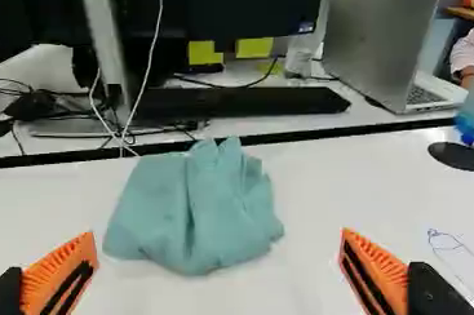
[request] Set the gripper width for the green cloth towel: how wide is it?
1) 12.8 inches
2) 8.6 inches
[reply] 2
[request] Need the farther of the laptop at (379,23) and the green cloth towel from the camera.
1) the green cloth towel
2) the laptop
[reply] 2
